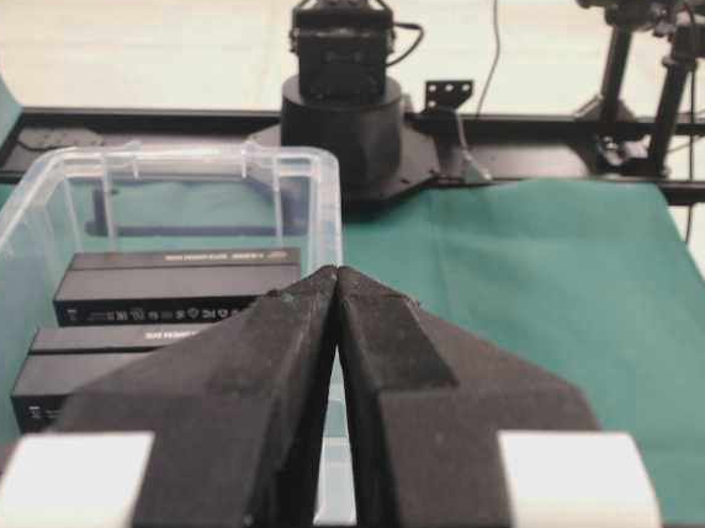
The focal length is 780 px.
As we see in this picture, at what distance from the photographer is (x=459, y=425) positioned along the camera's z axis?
0.07 m

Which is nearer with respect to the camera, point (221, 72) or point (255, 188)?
point (255, 188)

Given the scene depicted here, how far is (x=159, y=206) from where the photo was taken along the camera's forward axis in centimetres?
52.6

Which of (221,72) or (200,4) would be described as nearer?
(221,72)

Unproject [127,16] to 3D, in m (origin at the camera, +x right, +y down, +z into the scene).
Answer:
(-1.060, -1.169, 3.646)

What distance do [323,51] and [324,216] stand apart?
0.33 meters

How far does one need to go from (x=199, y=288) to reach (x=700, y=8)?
2.005ft

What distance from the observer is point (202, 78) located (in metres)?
2.96

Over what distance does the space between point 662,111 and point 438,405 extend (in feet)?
2.78

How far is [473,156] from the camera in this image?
34.76 inches

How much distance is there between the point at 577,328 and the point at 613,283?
3.14 inches

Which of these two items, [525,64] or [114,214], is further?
[525,64]

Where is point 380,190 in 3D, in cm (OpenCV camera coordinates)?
(2.7, -7.2, 76.5)

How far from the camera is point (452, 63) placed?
123.28 inches

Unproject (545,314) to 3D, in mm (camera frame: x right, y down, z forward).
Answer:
(155, 41, 637)

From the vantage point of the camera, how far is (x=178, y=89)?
2.85 m

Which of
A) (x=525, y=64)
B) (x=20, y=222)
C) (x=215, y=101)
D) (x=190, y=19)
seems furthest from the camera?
(x=190, y=19)

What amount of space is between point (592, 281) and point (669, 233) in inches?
4.90

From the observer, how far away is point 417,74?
2999 mm

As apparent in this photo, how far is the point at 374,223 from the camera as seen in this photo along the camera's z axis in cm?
75.2

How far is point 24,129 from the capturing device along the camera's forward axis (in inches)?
36.14

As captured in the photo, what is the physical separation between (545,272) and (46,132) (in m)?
0.60

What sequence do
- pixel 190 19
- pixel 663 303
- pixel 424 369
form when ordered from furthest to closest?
pixel 190 19 → pixel 663 303 → pixel 424 369
